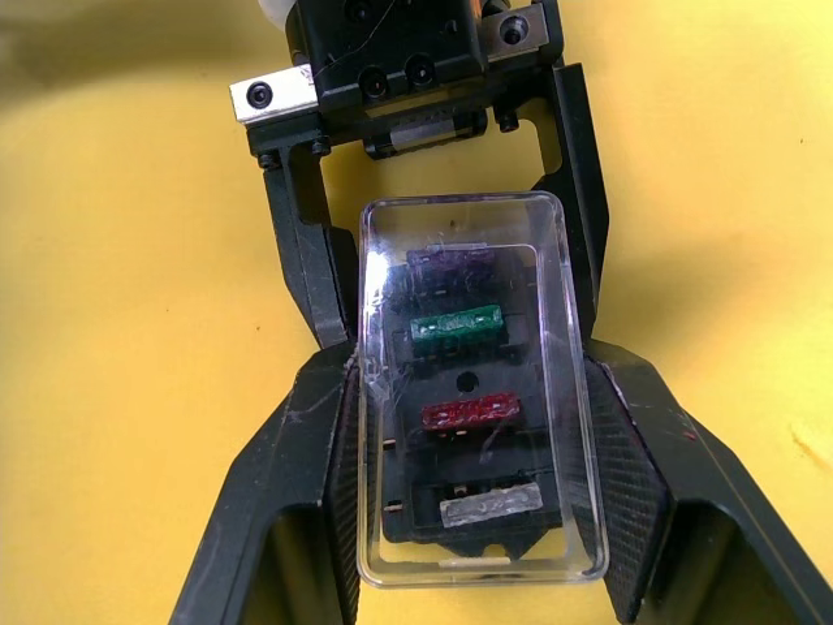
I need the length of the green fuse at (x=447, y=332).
roughly 1.7 centimetres
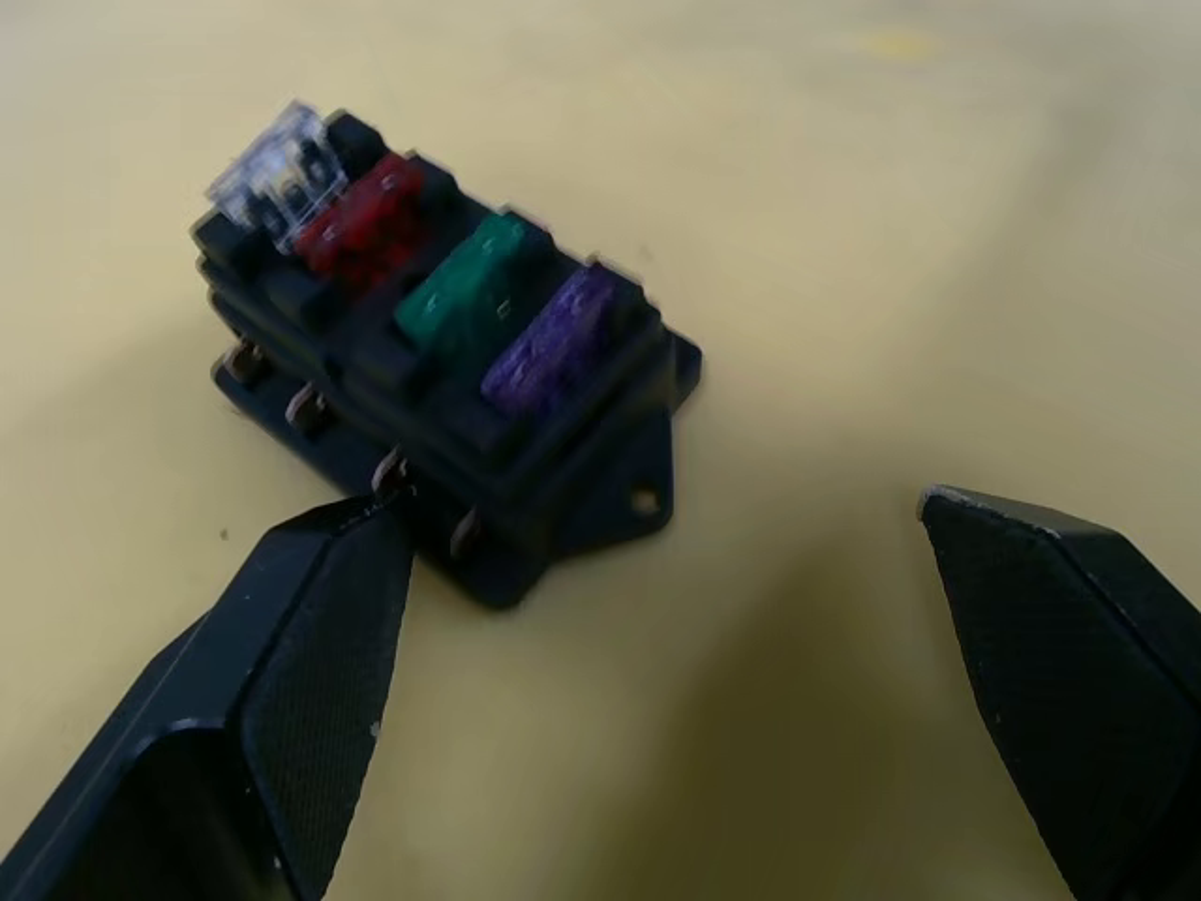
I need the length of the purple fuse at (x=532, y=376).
roughly 2.2 centimetres
